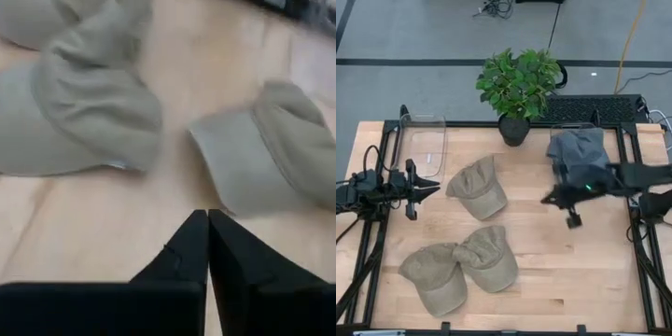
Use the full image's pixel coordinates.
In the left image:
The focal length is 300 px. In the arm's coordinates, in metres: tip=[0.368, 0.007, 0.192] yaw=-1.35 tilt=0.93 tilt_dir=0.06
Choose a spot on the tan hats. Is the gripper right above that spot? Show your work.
Tan hats: at (285, 160)
Going straight down, the gripper lands at: (143, 301)
Gap right in the image ≈ 0.133 m
Gap up in the image ≈ 0.132 m
Image right, in the arm's axes = (cos(yaw), sin(yaw)) = (cos(-1.35), sin(-1.35)) = (0.219, -0.976)
Image up, in the arm's axes = (-sin(yaw), cos(yaw)) = (0.976, 0.219)
Move = gap right · image right + gap up · image up = 0.133 · (0.219, -0.976) + 0.132 · (0.976, 0.219) = (0.158, -0.101) m
New position = tip + move = (0.368, 0.007) + (0.158, -0.101) = (0.526, -0.094) m
Distance to move = √(0.158² + (-0.101)²) = 0.188 m
Lined up (within 0.02 m)? 0.188 ≥ 0.02, so no
